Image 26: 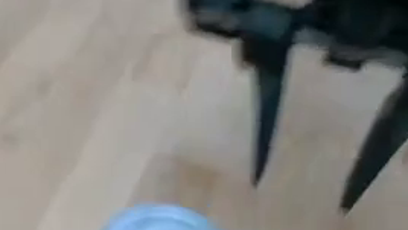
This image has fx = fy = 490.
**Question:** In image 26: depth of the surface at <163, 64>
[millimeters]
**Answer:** about 385 mm

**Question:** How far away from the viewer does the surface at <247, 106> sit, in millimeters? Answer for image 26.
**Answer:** about 369 mm

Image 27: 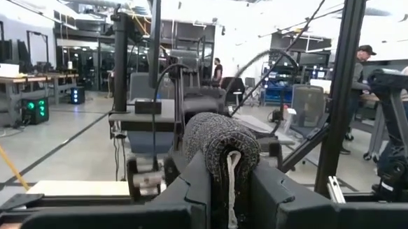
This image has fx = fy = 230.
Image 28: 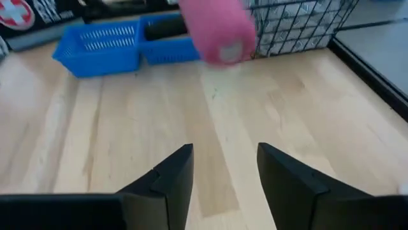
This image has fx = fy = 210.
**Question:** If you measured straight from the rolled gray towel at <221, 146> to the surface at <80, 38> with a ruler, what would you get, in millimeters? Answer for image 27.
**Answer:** about 6148 mm

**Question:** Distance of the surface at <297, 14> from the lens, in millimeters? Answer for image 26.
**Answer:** about 260 mm

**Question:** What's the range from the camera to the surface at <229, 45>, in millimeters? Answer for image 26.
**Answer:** about 403 mm

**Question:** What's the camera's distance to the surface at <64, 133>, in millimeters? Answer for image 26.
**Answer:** about 339 mm

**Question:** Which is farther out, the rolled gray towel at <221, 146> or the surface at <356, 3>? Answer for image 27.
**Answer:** the surface at <356, 3>

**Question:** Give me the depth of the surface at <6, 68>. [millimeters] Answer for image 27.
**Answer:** about 3644 mm

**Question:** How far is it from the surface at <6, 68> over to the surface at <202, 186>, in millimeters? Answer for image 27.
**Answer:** about 4875 mm

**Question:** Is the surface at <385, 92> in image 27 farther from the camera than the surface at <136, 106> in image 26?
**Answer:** yes

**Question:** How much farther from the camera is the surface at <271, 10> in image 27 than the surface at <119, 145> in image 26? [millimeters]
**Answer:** 4622 mm

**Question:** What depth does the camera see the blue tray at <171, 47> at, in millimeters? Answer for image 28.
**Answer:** about 396 mm

